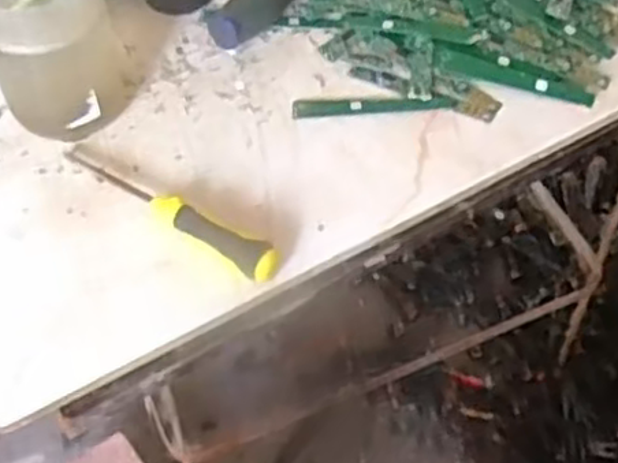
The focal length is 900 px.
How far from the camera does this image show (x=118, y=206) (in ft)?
1.685

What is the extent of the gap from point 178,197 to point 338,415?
46.4cm

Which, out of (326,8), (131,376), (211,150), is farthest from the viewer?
(326,8)

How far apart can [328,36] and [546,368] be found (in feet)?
1.543

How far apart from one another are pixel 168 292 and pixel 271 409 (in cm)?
46.2

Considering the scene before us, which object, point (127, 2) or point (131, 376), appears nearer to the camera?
point (131, 376)

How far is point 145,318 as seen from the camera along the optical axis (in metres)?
0.471

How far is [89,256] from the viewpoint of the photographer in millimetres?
495

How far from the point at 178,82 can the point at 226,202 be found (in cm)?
10.8

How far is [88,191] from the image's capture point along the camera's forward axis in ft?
1.708

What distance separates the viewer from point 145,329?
469 millimetres

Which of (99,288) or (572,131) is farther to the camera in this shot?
(572,131)

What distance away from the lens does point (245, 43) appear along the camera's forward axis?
59.6 centimetres

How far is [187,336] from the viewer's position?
0.471 m

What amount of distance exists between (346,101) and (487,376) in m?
0.454

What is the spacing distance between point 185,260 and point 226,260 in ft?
0.077

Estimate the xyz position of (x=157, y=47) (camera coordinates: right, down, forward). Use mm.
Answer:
(-101, -123, 602)

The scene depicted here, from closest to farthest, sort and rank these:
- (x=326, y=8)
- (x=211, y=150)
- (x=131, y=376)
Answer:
(x=131, y=376) < (x=211, y=150) < (x=326, y=8)

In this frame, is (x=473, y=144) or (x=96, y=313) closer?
(x=96, y=313)

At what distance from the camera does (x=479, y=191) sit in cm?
53.1

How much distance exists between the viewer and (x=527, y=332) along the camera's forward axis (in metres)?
0.941

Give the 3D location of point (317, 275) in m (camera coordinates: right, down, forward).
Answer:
(0.005, 0.024, 0.496)

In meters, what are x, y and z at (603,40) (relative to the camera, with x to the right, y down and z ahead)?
(0.192, -0.125, 0.584)
